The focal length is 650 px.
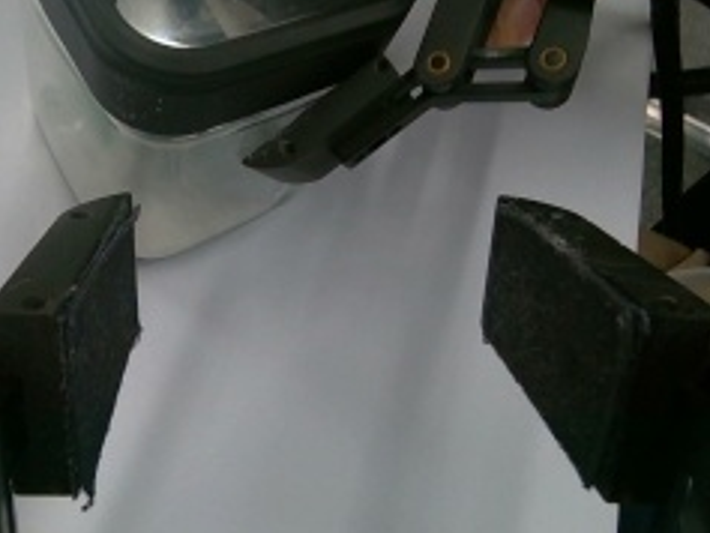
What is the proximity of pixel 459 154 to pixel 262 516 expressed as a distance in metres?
0.145

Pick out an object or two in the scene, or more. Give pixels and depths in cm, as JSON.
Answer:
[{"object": "container", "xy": [199, 40], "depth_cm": 12.0}]

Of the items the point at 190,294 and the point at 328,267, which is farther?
the point at 328,267

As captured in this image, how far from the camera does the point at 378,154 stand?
234 millimetres

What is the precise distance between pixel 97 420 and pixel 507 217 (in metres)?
0.067

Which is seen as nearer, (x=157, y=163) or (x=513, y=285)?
(x=513, y=285)

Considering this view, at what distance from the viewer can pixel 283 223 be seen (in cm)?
20.9

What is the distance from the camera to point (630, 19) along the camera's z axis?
12.38 inches

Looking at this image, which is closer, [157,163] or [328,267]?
[157,163]

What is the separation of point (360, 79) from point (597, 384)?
0.089 m

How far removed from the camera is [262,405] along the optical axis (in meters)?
0.187

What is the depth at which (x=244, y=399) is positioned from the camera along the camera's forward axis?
18.5cm

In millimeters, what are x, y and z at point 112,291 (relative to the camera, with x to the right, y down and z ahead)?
(-34, 4, 87)

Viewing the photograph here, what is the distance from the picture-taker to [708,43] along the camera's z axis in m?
1.444

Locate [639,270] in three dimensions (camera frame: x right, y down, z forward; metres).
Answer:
(0.034, 0.000, 0.086)

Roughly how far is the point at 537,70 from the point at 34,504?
15.6cm

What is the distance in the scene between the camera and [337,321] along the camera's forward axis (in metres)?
0.206

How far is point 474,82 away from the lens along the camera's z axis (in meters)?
0.148
